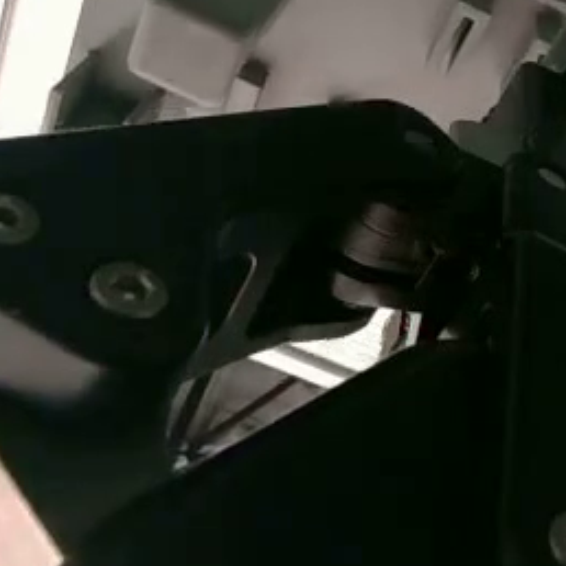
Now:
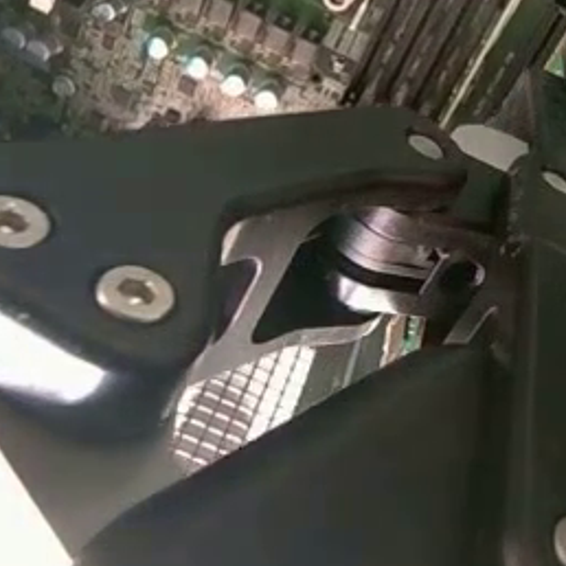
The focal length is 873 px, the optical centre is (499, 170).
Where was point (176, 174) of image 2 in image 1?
on the gripper
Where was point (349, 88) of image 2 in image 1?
out of view
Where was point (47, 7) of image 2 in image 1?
out of view
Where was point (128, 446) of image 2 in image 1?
on the gripper
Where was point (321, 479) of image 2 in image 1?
on the gripper
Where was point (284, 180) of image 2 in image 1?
on the gripper
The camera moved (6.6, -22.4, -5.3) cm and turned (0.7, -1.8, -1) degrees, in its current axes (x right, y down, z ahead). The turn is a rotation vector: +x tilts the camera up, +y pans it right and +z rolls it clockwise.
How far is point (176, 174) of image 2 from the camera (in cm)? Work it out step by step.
Match in image 1: it moves with the camera, so can't triangulate
Estimated depth ≈ 9.0 cm
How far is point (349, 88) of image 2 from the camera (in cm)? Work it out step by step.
Match in image 1: out of view, so can't triangulate
Estimated depth ≈ 30.6 cm
